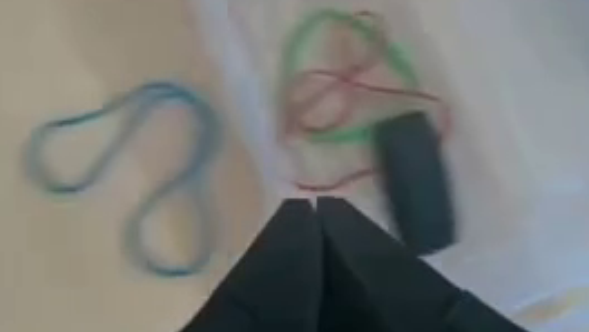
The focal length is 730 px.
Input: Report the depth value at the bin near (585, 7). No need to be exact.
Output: 35 cm
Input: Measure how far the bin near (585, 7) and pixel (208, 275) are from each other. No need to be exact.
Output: 22 cm
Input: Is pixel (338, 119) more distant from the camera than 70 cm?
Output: no
